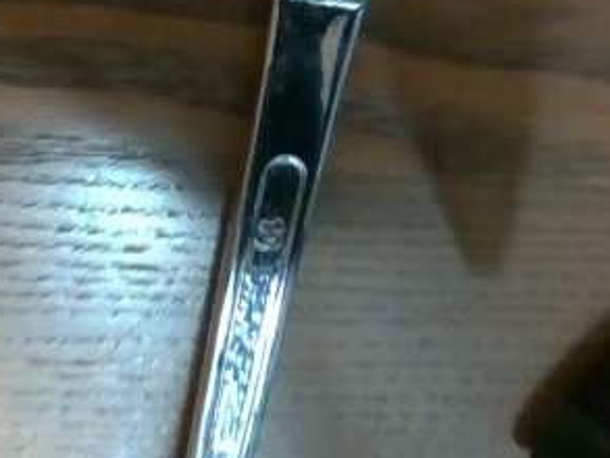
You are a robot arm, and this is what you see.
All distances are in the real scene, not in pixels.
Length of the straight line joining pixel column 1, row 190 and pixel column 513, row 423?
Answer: ~10.2 centimeters
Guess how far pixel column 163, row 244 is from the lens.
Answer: ~9.9 centimeters
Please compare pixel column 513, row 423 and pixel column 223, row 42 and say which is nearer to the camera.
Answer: pixel column 223, row 42
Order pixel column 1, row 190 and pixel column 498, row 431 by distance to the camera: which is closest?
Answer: pixel column 1, row 190
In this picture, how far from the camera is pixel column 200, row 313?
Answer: ~10.7 centimeters
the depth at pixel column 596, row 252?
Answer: ~11.5 centimeters
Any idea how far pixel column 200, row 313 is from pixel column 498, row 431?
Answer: ~6.5 centimeters
